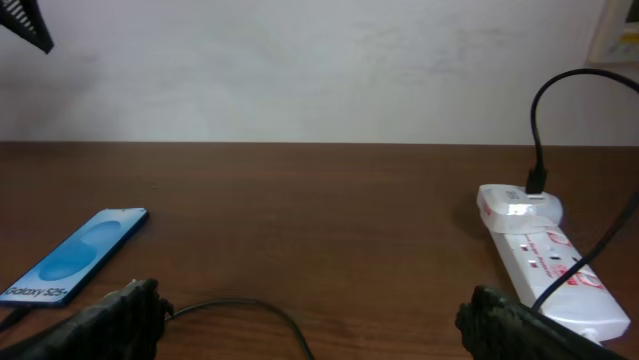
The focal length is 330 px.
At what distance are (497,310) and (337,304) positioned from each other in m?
0.236

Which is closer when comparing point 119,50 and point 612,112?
point 612,112

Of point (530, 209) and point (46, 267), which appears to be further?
point (46, 267)

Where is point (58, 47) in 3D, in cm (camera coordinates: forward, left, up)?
(61.9, 49.8, 25.3)

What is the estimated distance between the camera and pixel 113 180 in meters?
0.545

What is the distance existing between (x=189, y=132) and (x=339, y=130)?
31.2cm

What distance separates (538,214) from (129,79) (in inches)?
27.68

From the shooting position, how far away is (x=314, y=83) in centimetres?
58.2

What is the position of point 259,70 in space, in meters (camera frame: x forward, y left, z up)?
(0.585, 0.104, 0.196)

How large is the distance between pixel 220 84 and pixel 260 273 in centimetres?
40.5

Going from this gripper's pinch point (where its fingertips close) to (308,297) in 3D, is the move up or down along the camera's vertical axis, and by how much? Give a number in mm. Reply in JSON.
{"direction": "down", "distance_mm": 78}

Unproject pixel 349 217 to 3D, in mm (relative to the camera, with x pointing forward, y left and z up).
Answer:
(417, -43, -49)

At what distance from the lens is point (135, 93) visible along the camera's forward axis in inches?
25.29

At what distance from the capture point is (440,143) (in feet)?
1.977

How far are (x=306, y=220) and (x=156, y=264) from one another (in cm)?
18.0

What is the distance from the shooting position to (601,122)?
545 millimetres

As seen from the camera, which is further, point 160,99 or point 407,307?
point 160,99

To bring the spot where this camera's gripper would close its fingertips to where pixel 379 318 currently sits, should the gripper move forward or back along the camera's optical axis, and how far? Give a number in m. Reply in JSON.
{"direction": "forward", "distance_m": 0.190}

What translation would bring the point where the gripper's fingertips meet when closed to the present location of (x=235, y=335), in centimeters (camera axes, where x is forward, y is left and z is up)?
(18.3, 7.0, -10.0)

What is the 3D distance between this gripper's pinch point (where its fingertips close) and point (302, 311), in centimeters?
21.8

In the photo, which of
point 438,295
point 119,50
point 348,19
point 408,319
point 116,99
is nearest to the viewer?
point 408,319

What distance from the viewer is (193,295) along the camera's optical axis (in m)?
0.319

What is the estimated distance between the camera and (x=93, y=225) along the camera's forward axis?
0.417 metres

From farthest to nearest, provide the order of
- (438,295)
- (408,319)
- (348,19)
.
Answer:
(348,19), (438,295), (408,319)

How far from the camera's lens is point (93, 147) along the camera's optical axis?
0.686 meters

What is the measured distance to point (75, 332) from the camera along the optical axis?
0.208 feet

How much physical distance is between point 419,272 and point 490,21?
41.0 centimetres
